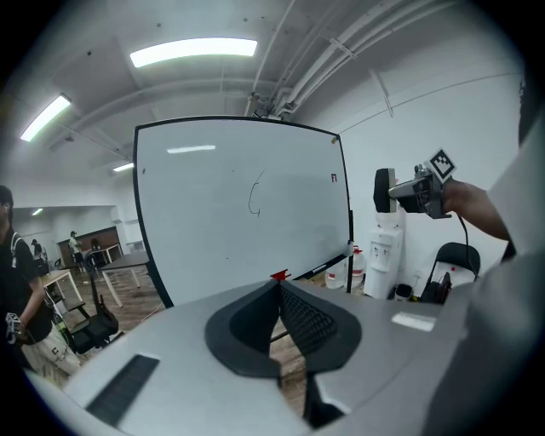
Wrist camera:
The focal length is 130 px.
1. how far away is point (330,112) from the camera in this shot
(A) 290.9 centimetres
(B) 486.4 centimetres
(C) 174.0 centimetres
(C) 174.0 centimetres
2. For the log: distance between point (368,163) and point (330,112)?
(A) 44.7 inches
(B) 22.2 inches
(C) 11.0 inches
(A) 44.7 inches
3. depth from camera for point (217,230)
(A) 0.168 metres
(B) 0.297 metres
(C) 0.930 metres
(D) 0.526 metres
(D) 0.526 metres
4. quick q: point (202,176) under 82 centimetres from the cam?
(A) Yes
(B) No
(A) Yes
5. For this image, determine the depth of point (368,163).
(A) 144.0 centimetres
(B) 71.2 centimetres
(A) 144.0 centimetres
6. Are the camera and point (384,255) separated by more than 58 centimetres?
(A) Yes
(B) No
(A) Yes
